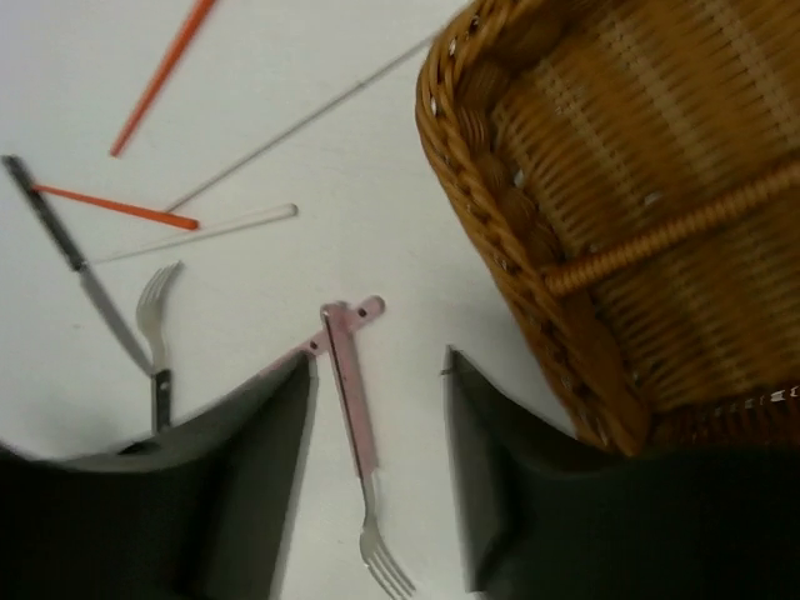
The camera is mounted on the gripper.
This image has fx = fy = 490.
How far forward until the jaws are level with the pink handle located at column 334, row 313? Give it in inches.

~4.5 in.

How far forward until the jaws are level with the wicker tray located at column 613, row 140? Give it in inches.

~4.2 in.

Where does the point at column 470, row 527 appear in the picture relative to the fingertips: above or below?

Below.

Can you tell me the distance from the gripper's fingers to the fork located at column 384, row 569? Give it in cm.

~27.5 cm.

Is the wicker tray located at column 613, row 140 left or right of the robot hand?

Right.

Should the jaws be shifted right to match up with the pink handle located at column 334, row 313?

Nope.

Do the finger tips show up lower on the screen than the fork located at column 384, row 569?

Nope.

